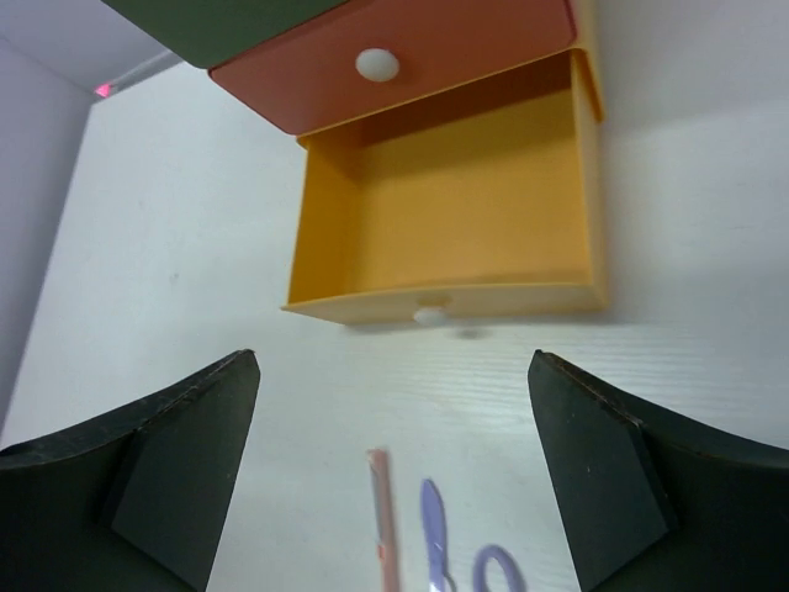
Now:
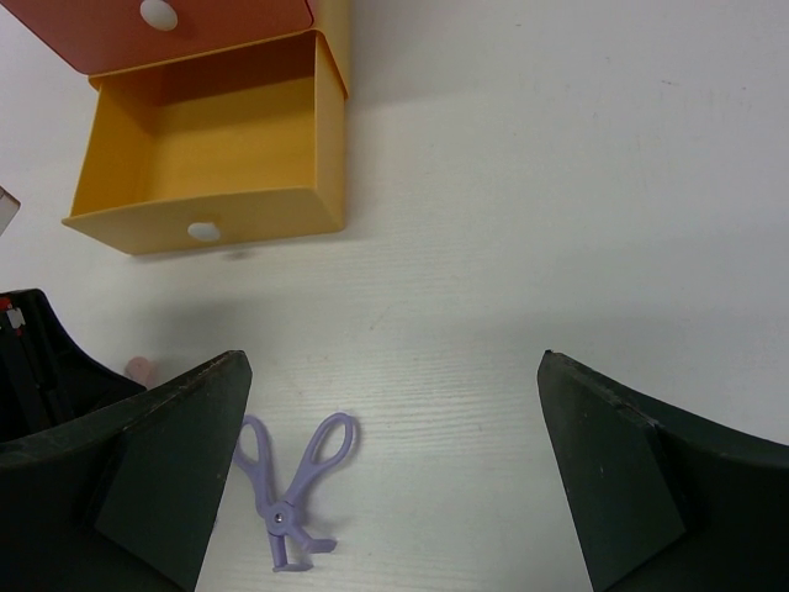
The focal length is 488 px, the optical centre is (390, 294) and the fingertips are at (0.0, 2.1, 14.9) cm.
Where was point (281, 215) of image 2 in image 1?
[531, 301]
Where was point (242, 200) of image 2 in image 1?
[485, 291]
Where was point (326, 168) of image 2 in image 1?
[593, 239]
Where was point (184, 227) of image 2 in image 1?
[408, 310]
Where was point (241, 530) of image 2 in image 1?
out of view
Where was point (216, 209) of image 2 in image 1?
[446, 292]
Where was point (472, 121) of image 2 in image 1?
out of view
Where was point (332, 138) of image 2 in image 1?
[594, 191]
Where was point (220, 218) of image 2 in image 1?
[449, 300]
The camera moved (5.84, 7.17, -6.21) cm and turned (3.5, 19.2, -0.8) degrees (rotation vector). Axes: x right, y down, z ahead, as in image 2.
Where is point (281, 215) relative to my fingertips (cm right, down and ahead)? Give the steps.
In image 1: (531, 301)
Lens distortion: small
Corrected for the turn = (531, 301) rotated by (-3.5, -19.2, 0.8) degrees = (364, 331)
Disparity in y = 331 - 215 = 116 px
Pixels from centre = 331 - 294 = 37 px
Depth = (focal length * move down - pixels from centre * move ahead) / disparity = (488 * 7.17 - 37 * (-6.21)) / 116 = (3498.96 - (-229.77)) / 116 = 3728.73 / 116 = 32.1 cm
Right of the camera = (x - centre x) * depth / focal length = (281 - 390) * 32.1 / 488 = -7.2 cm
Down from the camera = (y - centre y) * depth / focal length = (215 - 294) * 32.1 / 488 = -5.2 cm
Offset = (right, down, depth) - fingertips = (-7.2, -5.2, 32.1) - (0.0, 2.1, 14.9) = (-7.2, -7.3, 17.2) cm
Between the fingers? no
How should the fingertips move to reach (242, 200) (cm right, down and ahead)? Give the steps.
In image 1: (485, 291)
Lens distortion: small
Corrected for the turn = (485, 291) rotated by (-3.5, -19.2, 0.8) degrees = (320, 321)
Disparity in y = 321 - 200 = 121 px
Pixels from centre = 321 - 294 = 27 px
Depth = (focal length * move down - pixels from centre * move ahead) / disparity = (488 * 7.17 - 27 * (-6.21)) / 121 = (3498.96 - (-167.67)) / 121 = 3666.63 / 121 = 30.3 cm
Right of the camera = (x - centre x) * depth / focal length = (242 - 390) * 30.3 / 488 = -9.2 cm
Down from the camera = (y - centre y) * depth / focal length = (200 - 294) * 30.3 / 488 = -5.8 cm
Offset = (right, down, depth) - fingertips = (-9.2, -5.8, 30.3) - (0.0, 2.1, 14.9) = (-9.2, -7.9, 15.4) cm
Between the fingers? no
